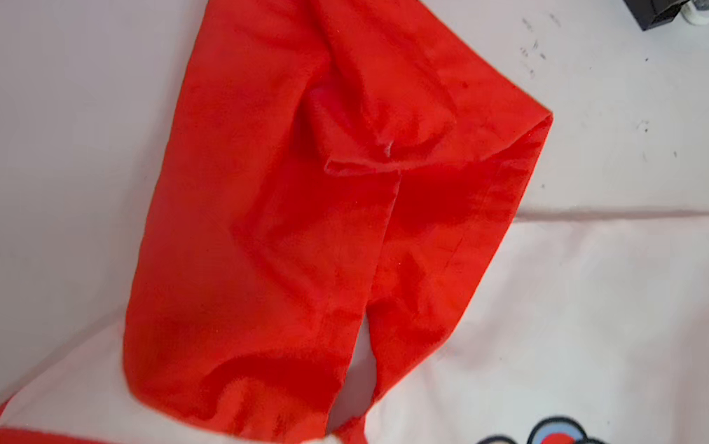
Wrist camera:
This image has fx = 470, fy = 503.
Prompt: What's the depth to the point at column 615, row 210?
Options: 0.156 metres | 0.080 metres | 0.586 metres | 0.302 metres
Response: 0.302 metres

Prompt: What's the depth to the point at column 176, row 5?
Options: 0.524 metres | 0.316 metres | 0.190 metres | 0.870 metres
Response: 0.316 metres

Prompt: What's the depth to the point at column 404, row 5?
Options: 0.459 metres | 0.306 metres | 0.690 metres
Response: 0.306 metres

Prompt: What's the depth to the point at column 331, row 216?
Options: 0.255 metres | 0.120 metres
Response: 0.255 metres

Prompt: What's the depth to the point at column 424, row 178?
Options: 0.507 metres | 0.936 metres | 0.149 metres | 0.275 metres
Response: 0.275 metres

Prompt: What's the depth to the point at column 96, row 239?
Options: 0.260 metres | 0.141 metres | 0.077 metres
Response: 0.260 metres

